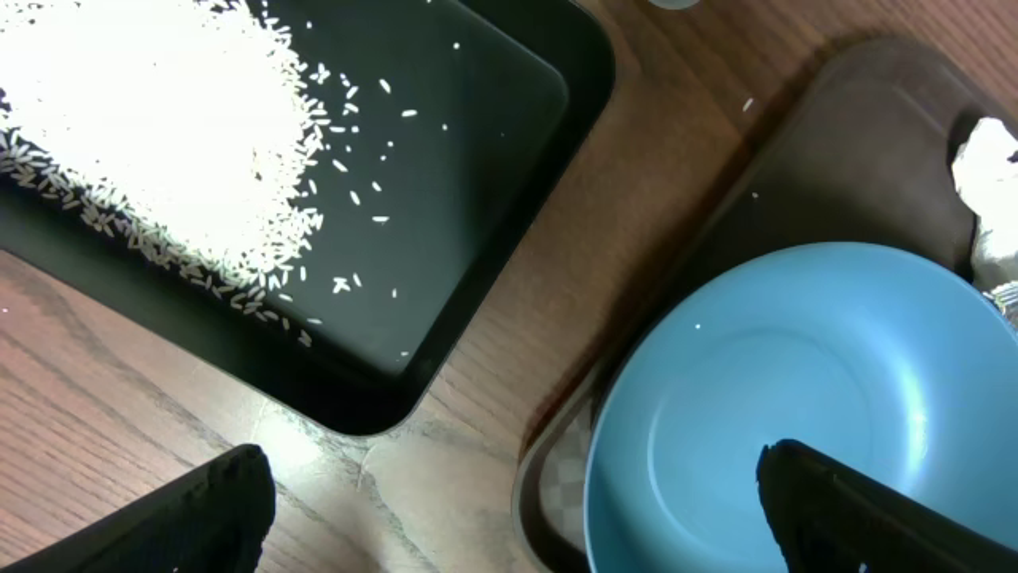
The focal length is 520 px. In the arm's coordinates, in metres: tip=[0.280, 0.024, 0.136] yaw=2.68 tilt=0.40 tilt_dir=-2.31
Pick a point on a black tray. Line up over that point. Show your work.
Black tray: pixel (514, 88)
Where the gripper would land: (474, 337)
Gap right in the picture: about 0.017 m
Gap up in the picture: about 0.112 m
Picture right, in the arm's axes = (cos(yaw), sin(yaw)) = (cos(2.68), sin(2.68)) = (-0.895, 0.445)
Picture up, in the arm's axes = (-sin(yaw), cos(yaw)) = (-0.445, -0.895)
Move = gap right * picture right + gap up * picture up = 0.017 * (-0.895, 0.445) + 0.112 * (-0.445, -0.895) = (-0.065, -0.093) m
New position = tip + move = (0.280, 0.024) + (-0.065, -0.093) = (0.215, -0.069) m
Length of the move = sqrt((-0.065)^2 + (-0.093)^2) = 0.113 m
Already lined up (within 0.02 m)? 0.113 >= 0.02, so no
